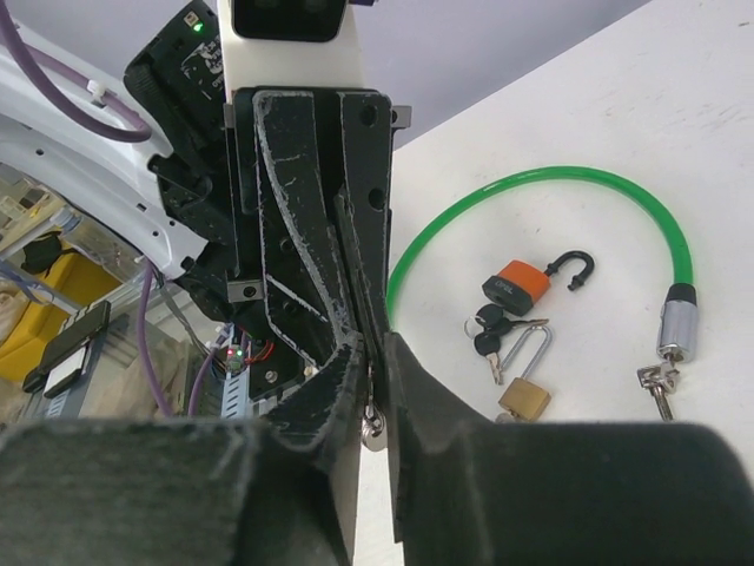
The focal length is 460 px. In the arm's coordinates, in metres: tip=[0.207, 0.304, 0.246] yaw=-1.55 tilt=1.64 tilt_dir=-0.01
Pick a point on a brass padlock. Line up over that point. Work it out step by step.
Brass padlock: at (524, 400)
Going straight down, the gripper lands at: (547, 530)
Error right in the image ≈ 0.007 m (as if seen from straight overhead; perspective puts the point's pixel left of the landing spot)
Error up in the image ≈ 0.086 m
Image right, in the arm's axes = (cos(yaw), sin(yaw)) = (cos(-1.55), sin(-1.55)) = (0.021, -1.000)
Image up, in the arm's axes = (-sin(yaw), cos(yaw)) = (1.000, 0.021)
Move = error right * image right + error up * image up = 0.007 * (0.021, -1.000) + 0.086 * (1.000, 0.021) = (0.086, -0.005) m
New position = tip + move = (0.207, 0.304) + (0.086, -0.005) = (0.293, 0.299) m
Length of the move = sqrt(0.086^2 + (-0.005)^2) = 0.086 m
Lined up before moving (within 0.02 m)? 0.086 >= 0.02, so no
